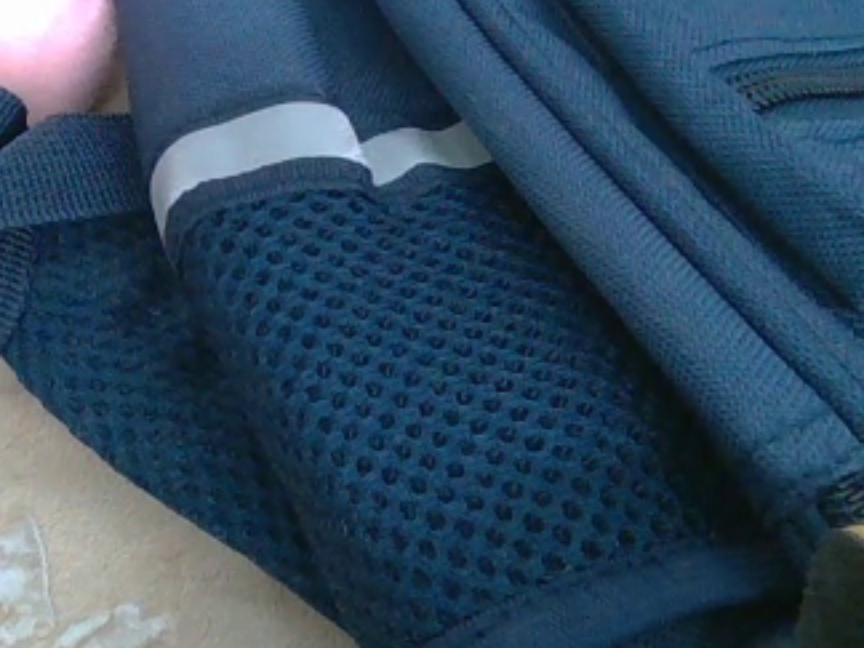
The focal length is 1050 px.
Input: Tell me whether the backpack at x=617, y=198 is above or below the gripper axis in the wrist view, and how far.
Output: Shift 1.2 centimetres up to line up.
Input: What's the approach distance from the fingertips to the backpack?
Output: The backpack is 5.7 centimetres ahead.
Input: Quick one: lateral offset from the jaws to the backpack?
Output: Roughly 4.1 centimetres right for the backpack.
